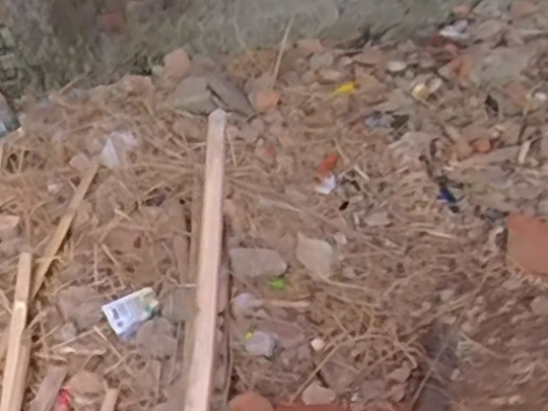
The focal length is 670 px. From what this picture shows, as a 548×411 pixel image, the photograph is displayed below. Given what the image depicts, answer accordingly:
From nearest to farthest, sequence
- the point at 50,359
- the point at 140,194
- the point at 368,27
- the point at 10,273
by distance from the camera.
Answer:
the point at 50,359 < the point at 10,273 < the point at 140,194 < the point at 368,27

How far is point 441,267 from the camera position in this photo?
122.4 centimetres

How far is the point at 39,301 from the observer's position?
1.11 m

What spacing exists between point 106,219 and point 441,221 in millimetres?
650

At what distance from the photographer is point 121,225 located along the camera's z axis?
125.7 centimetres

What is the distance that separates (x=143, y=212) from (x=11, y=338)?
34.9 centimetres

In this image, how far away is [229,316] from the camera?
1.08 m

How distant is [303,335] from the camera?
1.06 meters

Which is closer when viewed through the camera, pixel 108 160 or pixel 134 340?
pixel 134 340

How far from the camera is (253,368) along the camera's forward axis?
1048 millimetres

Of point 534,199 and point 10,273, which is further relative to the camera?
point 534,199

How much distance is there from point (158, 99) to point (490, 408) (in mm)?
979

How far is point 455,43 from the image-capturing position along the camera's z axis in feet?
6.38

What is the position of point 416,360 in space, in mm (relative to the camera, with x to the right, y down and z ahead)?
(223, 243, 1047)

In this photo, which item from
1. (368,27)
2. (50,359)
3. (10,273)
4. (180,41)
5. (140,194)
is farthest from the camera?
(368,27)

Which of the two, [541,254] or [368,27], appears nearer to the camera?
[541,254]

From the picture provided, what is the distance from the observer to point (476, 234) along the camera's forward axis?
128.3cm

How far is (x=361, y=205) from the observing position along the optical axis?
51.44 inches

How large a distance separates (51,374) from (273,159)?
0.64m

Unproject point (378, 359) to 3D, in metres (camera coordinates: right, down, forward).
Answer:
(0.162, 0.241, 1.042)

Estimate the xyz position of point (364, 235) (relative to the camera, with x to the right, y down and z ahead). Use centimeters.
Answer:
(16.9, 5.7, 125.1)

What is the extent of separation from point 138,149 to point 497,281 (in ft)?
2.53

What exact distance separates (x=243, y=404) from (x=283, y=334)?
16.3cm
